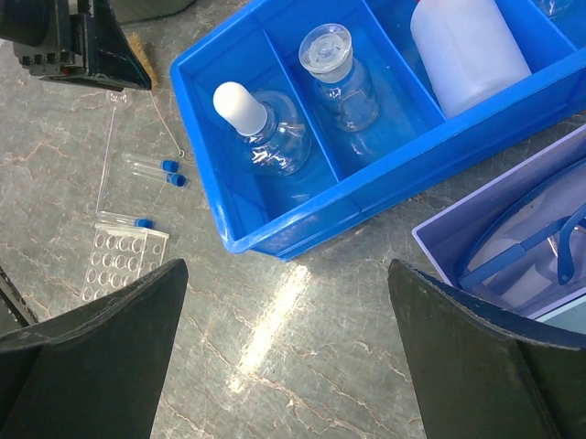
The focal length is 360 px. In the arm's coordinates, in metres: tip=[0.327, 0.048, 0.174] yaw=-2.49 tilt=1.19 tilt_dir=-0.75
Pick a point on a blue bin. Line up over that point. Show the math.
Blue bin: at (271, 224)
Where the gripper would land: (363, 297)
Gap right in the image ≈ -0.043 m
Gap up in the image ≈ 0.044 m
Image right, in the arm's axes = (cos(yaw), sin(yaw)) = (cos(-2.49), sin(-2.49)) = (-0.795, -0.606)
Image up, in the arm's axes = (-sin(yaw), cos(yaw)) = (0.606, -0.795)
Move = gap right × image right + gap up × image up = -0.043 × (-0.795, -0.606) + 0.044 × (0.606, -0.795) = (0.061, -0.009) m
New position = tip + move = (0.327, 0.048) + (0.061, -0.009) = (0.388, 0.039) m
Length of the move = √(0.061² + (-0.009)²) = 0.062 m
Lined up already (within 0.02 m)? 0.062 ≥ 0.02, so no
